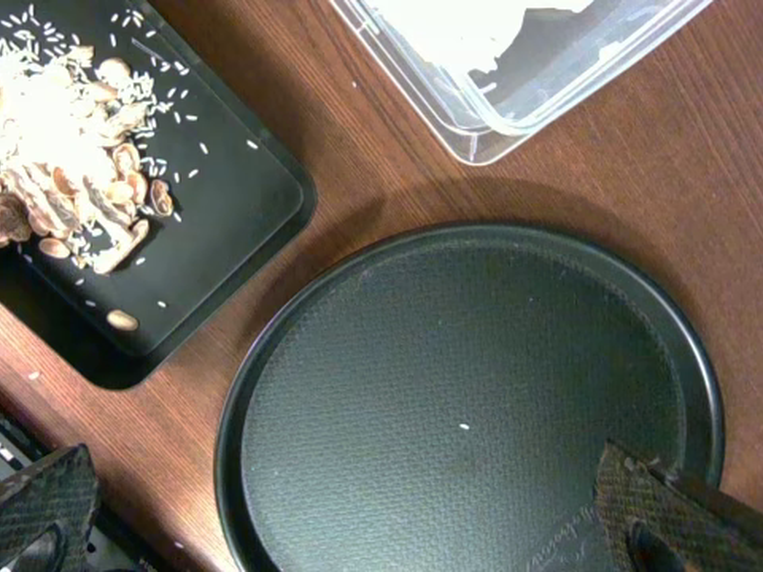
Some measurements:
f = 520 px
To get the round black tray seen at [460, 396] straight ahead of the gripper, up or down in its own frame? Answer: down
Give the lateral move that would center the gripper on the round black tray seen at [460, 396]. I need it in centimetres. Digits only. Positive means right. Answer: 7.9
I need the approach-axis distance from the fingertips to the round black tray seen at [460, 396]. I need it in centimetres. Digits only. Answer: 22.9
